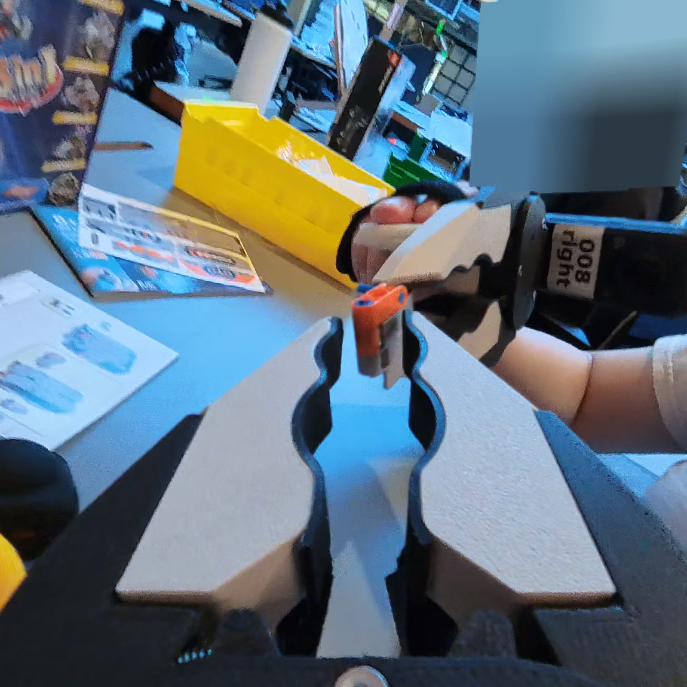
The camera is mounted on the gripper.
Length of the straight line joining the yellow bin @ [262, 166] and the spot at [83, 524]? 0.564 m.
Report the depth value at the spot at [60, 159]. 0.431 m.
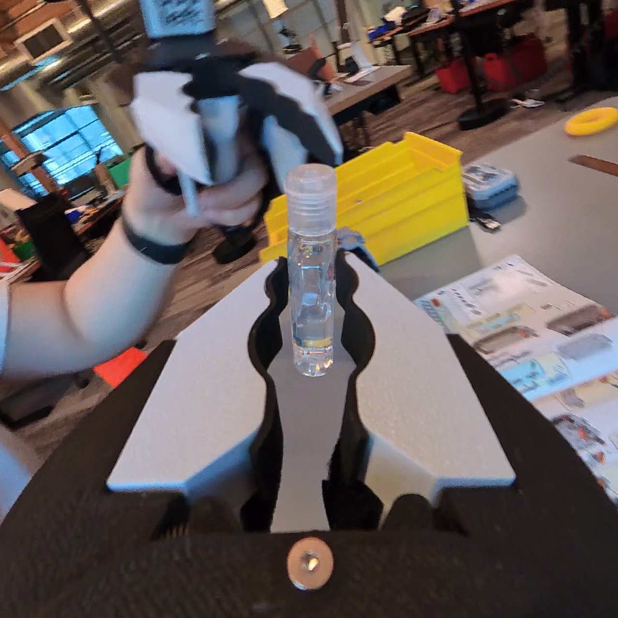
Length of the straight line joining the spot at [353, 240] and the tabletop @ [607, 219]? 0.278 m.
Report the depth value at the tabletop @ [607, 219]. 0.406 m.
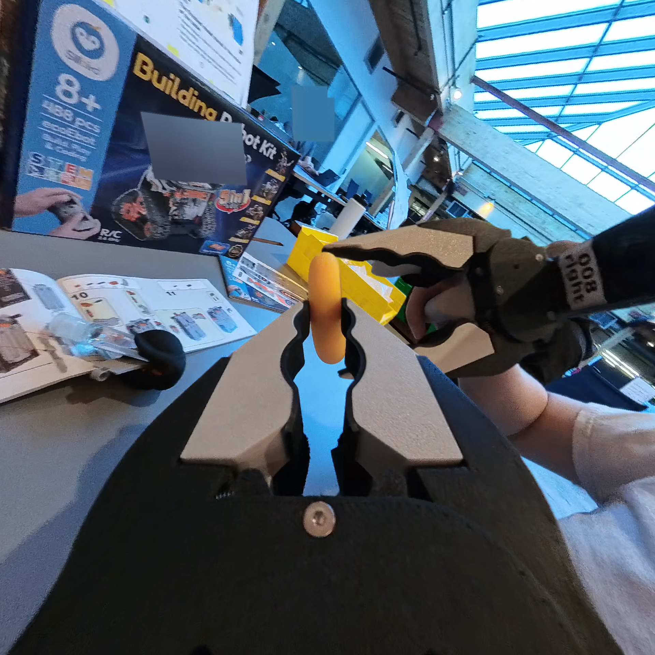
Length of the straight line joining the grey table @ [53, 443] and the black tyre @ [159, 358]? 0.081 m.
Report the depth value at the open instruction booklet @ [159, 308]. 0.324 m.
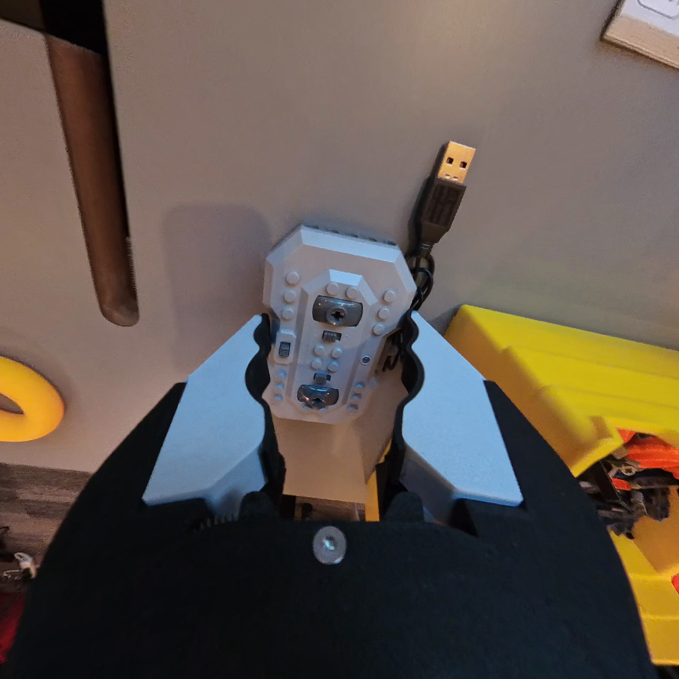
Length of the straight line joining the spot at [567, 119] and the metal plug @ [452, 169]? 0.047 m.
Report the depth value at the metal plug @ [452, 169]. 0.123 m.
